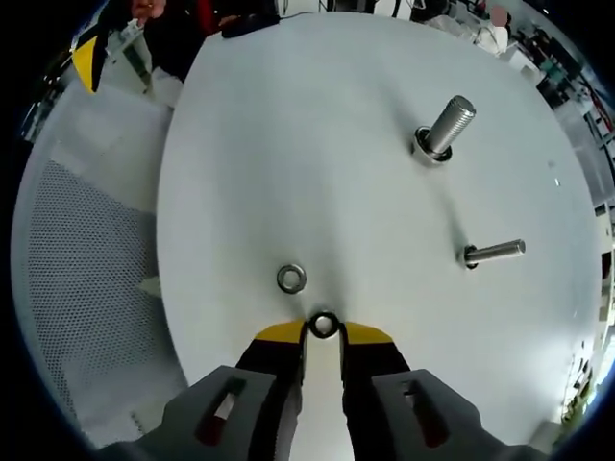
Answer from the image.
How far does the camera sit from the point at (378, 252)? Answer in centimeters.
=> 13 centimetres
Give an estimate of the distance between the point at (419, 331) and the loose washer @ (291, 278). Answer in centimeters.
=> 10 centimetres
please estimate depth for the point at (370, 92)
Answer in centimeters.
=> 16 centimetres
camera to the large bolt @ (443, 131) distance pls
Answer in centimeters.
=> 11 centimetres
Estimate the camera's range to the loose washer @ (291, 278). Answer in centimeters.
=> 13 centimetres
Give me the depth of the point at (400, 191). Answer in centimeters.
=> 14 centimetres
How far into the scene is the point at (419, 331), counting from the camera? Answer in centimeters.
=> 12 centimetres
